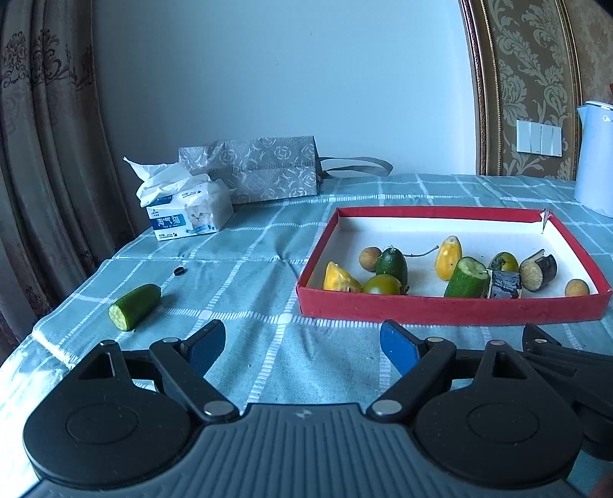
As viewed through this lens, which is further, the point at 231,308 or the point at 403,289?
the point at 231,308

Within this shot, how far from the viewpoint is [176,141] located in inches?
33.57

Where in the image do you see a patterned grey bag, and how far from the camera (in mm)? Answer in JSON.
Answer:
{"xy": [264, 168], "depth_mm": 540}

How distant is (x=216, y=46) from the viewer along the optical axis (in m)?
0.675

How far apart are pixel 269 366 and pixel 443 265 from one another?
0.598 feet

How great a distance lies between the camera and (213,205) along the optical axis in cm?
45.0

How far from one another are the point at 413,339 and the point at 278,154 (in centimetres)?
48.5

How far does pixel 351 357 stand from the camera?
0.681 ft

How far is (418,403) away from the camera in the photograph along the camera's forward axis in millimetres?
61

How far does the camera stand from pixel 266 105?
74.7 cm

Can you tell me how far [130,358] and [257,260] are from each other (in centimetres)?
28.5

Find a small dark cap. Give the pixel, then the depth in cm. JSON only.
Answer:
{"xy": [178, 271], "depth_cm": 36.0}

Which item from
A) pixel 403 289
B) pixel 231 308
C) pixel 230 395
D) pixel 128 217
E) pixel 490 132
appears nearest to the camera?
pixel 230 395

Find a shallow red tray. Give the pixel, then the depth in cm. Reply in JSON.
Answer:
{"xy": [451, 308], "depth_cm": 20.2}

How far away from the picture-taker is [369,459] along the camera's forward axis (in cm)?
4.2

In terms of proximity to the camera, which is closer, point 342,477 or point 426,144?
point 342,477

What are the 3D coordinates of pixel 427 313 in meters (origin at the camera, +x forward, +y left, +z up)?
(0.212, -0.100, -0.047)

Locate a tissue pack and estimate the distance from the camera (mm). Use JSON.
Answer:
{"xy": [189, 212], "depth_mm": 444}

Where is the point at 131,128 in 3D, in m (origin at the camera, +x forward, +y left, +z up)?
(0.852, 0.638, 0.474)

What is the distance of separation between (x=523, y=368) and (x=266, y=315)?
0.229 metres

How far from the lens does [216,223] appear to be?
0.461m
